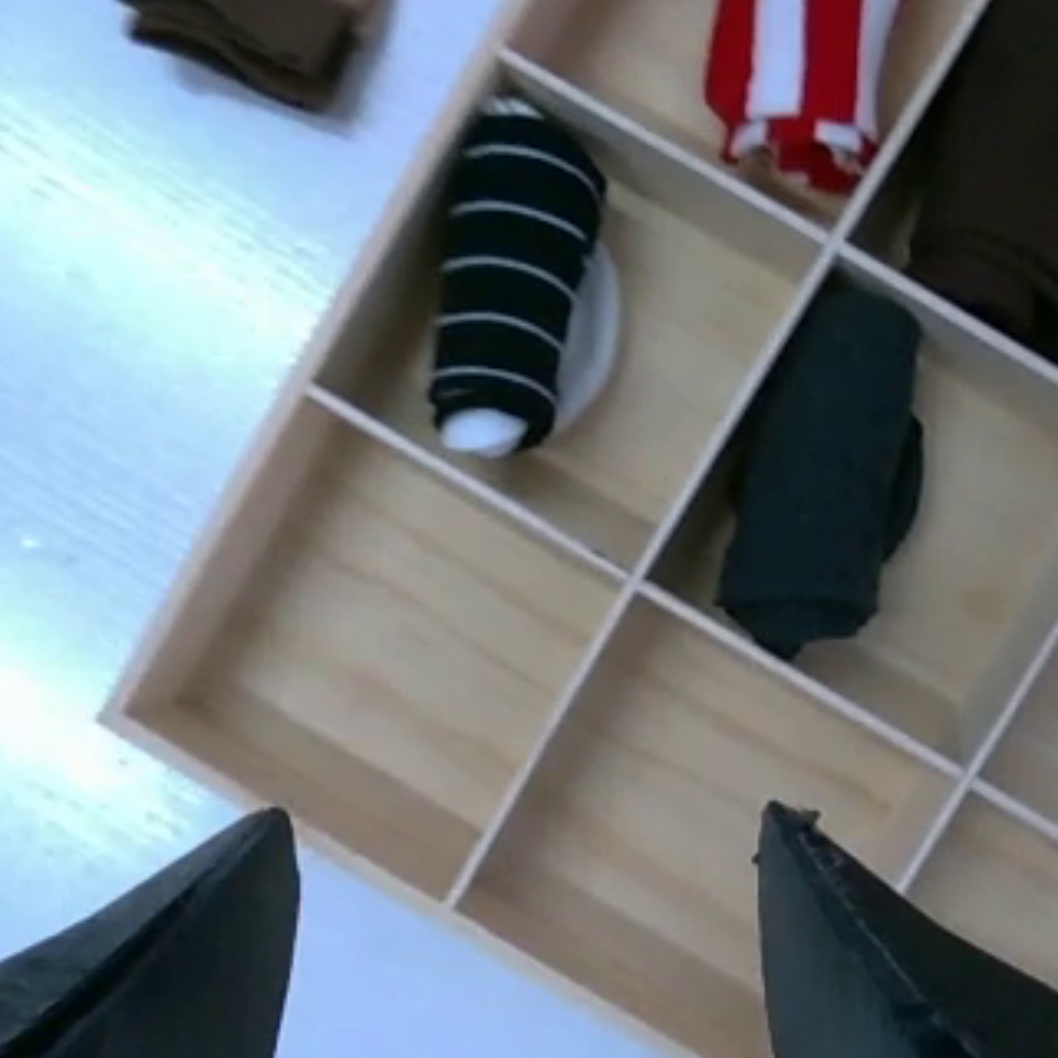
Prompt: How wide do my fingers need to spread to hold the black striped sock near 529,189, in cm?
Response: 3.9 cm.

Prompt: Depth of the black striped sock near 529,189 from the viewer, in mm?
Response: 360 mm.

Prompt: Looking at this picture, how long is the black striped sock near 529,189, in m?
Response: 0.087 m.

